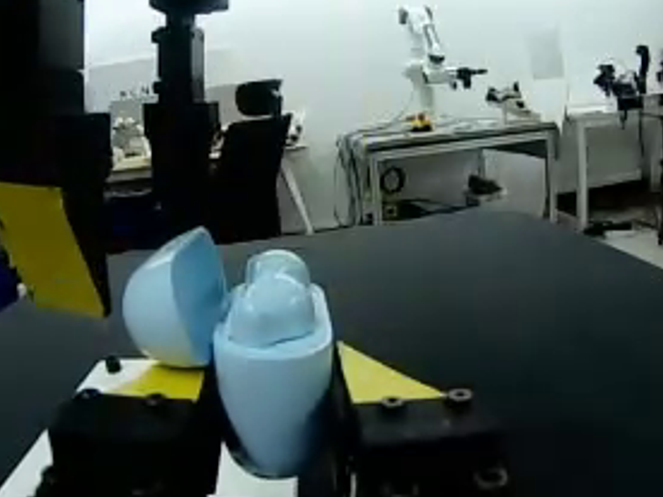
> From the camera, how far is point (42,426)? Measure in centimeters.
29.0 centimeters
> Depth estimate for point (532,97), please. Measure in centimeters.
255.8 centimeters
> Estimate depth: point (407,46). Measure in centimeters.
295.2 centimeters
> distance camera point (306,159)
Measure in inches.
120.5 inches
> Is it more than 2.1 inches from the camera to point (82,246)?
yep
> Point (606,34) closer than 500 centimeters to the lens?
yep
